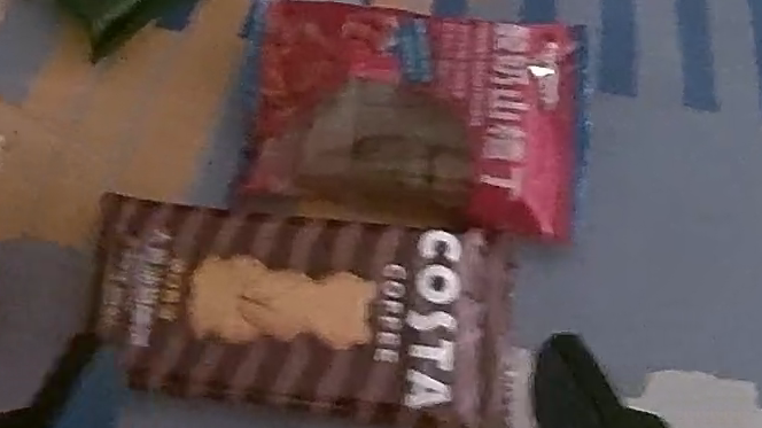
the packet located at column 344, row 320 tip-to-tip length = 0.087 meters
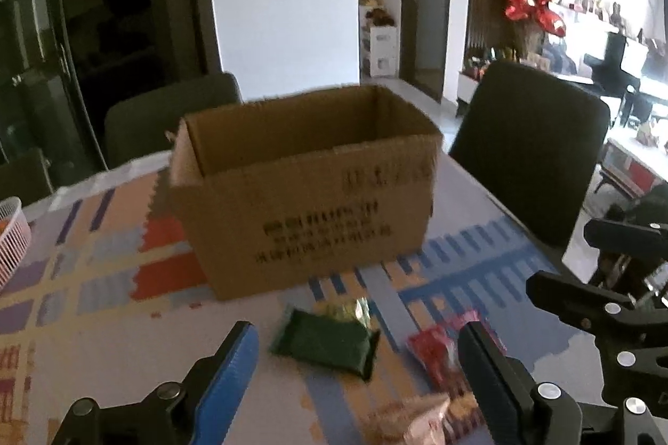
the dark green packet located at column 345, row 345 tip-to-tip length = 0.082 meters
